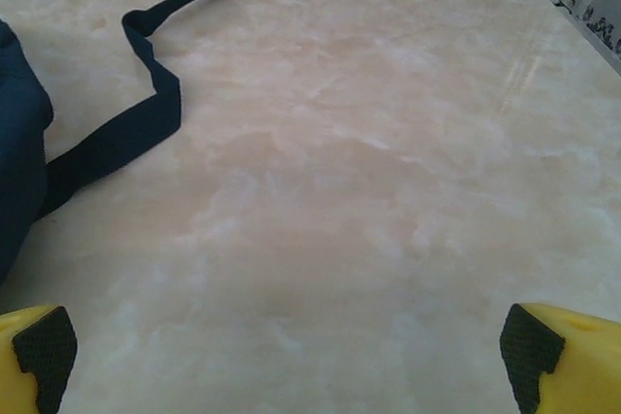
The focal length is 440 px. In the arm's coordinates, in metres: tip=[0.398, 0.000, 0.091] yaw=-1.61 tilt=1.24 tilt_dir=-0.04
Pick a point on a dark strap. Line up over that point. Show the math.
Dark strap: at (143, 124)
Going straight down, the gripper lands: below the picture
Offset right in the picture ≈ -0.079 m
Offset up in the picture ≈ 0.143 m
Picture right, in the arm's axes = (cos(yaw), sin(yaw)) = (cos(-1.61), sin(-1.61)) = (-0.039, -0.999)
Picture up, in the arm's axes = (-sin(yaw), cos(yaw)) = (0.999, -0.039)
Move = offset right × picture right + offset up × picture up = -0.079 × (-0.039, -0.999) + 0.143 × (0.999, -0.039) = (0.146, 0.073) m
Target = tip + move = (0.398, 0.000) + (0.146, 0.073) = (0.544, 0.073) m
Distance to move = √(0.146² + 0.073²) = 0.163 m
Lined up before the move (within 0.02 m)? 0.163 ≥ 0.02, so no
